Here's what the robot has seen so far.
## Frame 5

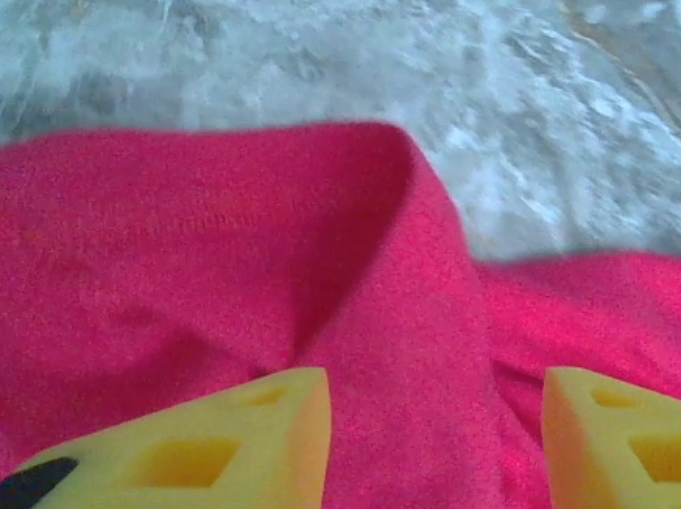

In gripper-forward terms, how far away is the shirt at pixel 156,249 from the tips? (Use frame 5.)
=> 3.7 cm
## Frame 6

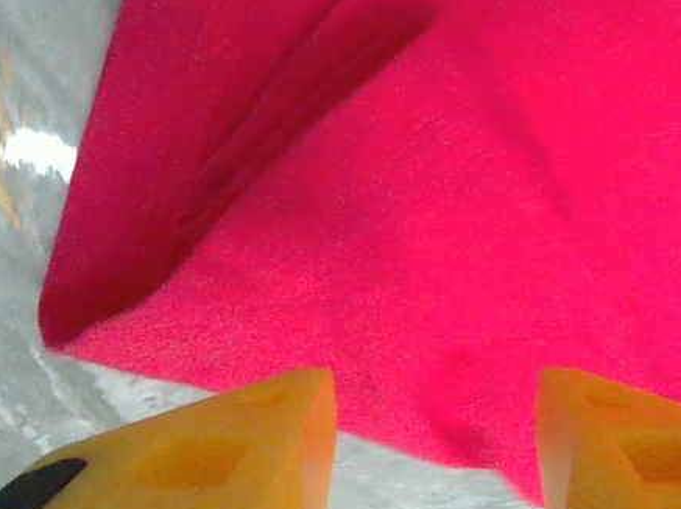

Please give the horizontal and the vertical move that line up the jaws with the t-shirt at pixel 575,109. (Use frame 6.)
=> Right 3.0 cm, up 2.7 cm
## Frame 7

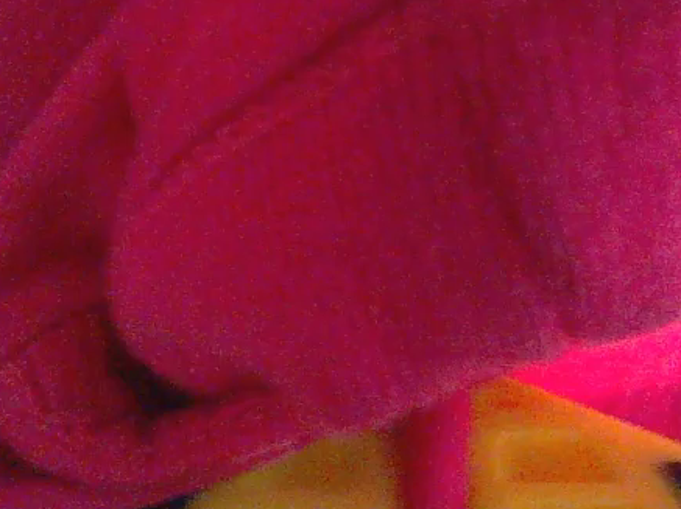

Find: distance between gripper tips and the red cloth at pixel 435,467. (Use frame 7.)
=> 2.9 cm
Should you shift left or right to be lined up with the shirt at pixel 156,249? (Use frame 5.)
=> Left
